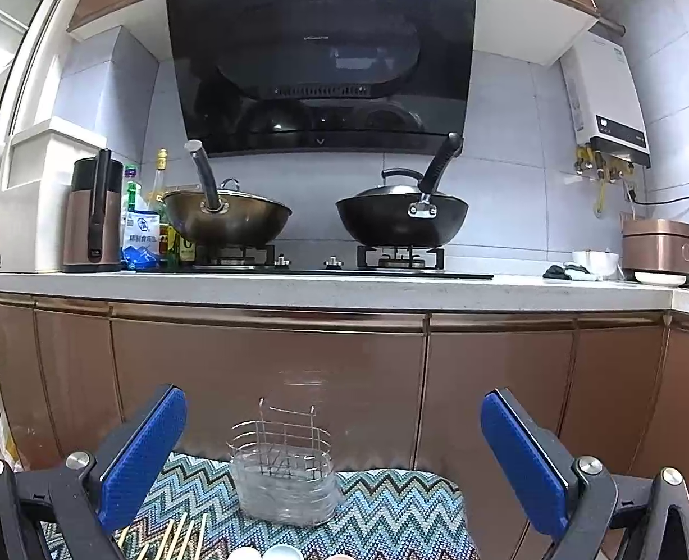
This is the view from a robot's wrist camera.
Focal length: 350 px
The surface at (x=538, y=310) sits 20 inches from the camera.
The distance from the camera to the surface at (x=169, y=195) is 28 inches.
The estimated depth of the surface at (x=304, y=254) from the camera is 44 inches.
Along the camera's viewing axis, the surface at (x=148, y=542) is 12 inches out.
The surface at (x=199, y=50) lies at a distance from the surface at (x=437, y=88) of about 28 inches.
The surface at (x=437, y=88) appears at a camera distance of 35 inches.
Of the surface at (x=526, y=45) and the surface at (x=199, y=50), the one in front from the camera's view is the surface at (x=199, y=50).
